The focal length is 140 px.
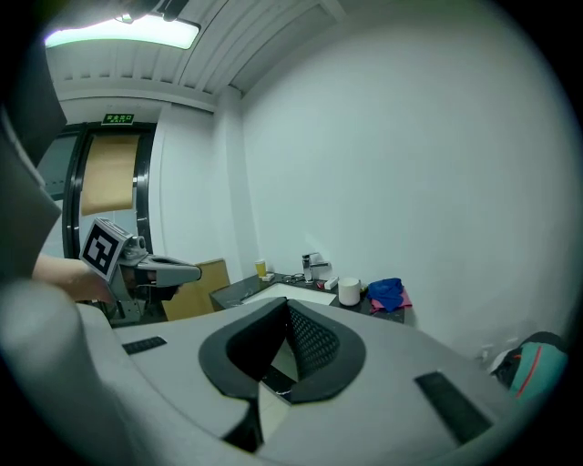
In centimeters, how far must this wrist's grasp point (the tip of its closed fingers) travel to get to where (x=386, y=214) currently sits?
63.7

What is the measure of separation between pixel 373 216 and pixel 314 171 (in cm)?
40.1

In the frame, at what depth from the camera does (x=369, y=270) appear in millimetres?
610

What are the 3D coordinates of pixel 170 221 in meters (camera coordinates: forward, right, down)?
(0.983, -1.014, -0.084)

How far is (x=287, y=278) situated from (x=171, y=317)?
3.688ft

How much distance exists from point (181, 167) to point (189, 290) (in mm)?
1151

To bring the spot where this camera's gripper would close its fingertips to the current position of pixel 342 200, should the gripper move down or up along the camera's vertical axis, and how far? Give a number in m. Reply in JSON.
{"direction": "up", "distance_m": 0.210}

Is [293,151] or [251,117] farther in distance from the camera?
[251,117]

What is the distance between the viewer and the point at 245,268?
1.059m

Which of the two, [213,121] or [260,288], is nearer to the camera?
[260,288]

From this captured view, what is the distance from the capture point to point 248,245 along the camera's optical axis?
3.622 ft

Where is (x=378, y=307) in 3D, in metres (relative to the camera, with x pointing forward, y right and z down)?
(0.400, 0.323, 0.270)

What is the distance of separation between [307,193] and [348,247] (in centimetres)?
38.5

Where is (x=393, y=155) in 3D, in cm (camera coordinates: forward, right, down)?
(47.4, 47.2, -33.8)

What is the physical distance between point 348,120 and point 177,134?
1.551 metres

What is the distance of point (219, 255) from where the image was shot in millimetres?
1262

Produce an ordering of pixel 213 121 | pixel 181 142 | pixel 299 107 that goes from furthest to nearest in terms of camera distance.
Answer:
pixel 213 121
pixel 181 142
pixel 299 107

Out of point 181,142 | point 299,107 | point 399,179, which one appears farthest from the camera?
point 181,142

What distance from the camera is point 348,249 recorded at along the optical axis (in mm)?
675

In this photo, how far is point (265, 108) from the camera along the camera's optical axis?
0.929 metres

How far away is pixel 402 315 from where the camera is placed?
0.333 metres

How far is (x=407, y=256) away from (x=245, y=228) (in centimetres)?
107.6

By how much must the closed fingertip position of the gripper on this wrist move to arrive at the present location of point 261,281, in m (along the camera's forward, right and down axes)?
(0.801, -0.170, 0.295)

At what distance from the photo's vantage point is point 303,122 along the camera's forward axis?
0.737 m

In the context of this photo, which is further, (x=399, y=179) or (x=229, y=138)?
(x=229, y=138)

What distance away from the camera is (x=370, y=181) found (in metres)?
0.565

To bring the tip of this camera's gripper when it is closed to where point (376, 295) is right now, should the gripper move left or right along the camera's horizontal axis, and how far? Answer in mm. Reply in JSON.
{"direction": "right", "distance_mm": 346}
